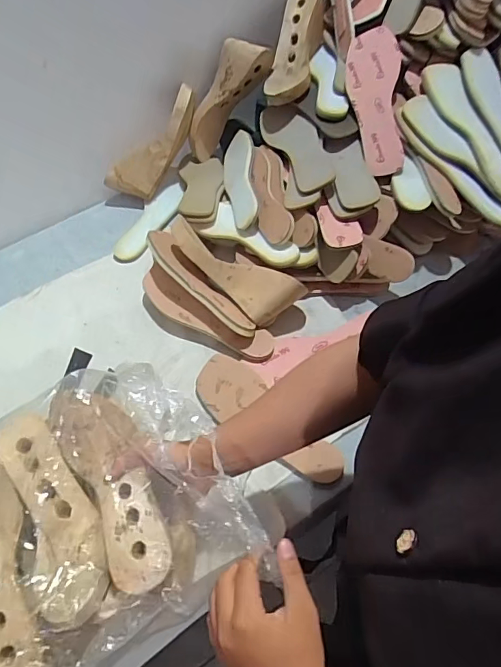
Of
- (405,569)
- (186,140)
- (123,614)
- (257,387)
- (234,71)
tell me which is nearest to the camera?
(405,569)

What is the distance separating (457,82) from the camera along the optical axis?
71.9cm

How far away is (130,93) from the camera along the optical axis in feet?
2.568

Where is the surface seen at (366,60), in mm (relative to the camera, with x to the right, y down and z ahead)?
(176, -416, 723)

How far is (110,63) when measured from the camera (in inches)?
28.78

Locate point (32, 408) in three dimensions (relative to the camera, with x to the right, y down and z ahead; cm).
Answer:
(-25.9, 8.9, 56.3)

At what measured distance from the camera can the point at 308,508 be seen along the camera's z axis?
580 millimetres

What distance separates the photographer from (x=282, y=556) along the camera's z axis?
38.7 centimetres

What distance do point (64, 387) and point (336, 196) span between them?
47.0 cm

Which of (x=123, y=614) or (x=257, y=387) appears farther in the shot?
(x=257, y=387)

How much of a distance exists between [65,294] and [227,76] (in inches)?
17.99

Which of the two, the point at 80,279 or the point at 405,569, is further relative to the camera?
the point at 80,279

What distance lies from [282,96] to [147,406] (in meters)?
0.550

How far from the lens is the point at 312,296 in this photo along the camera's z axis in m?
0.748

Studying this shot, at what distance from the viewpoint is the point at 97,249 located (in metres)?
0.853

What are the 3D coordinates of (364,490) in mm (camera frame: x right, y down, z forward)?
(80, 111, 334)

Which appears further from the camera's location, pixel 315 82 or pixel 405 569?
pixel 315 82

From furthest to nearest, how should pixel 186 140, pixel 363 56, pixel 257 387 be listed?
1. pixel 186 140
2. pixel 363 56
3. pixel 257 387

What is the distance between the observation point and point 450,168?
698 mm

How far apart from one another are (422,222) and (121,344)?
1.684ft

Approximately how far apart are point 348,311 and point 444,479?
1.608 ft

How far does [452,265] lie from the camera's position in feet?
2.558

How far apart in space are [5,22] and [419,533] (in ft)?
2.571
